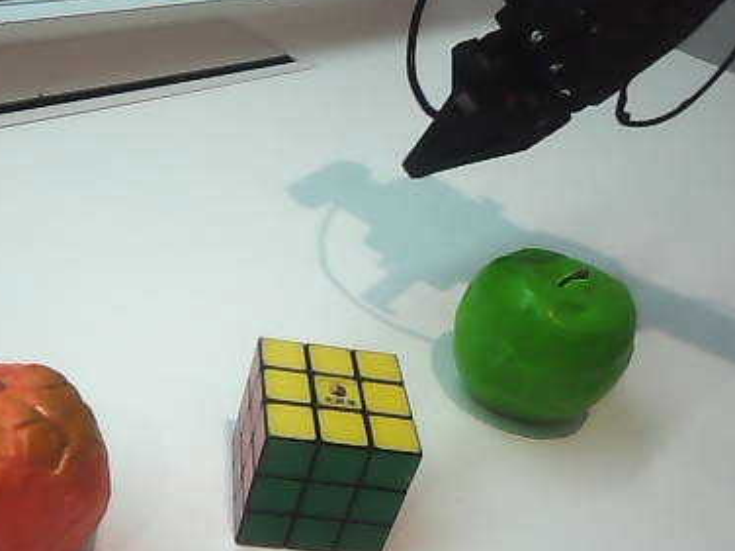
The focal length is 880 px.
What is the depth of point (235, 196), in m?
0.555
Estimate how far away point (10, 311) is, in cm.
42.2
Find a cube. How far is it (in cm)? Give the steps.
Position in the image: (327, 442)
Opposite edges: (314, 549), (340, 348)
Size in pixels = sqrt((340 - 314)**2 + (549 - 348)**2) = 203 px
Actual size ~ 7.8 cm
Distance from the camera = focal length * actual size / size in pixels = 880 * 7.8 / 203 = 33.8 cm
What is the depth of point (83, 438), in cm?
28.6
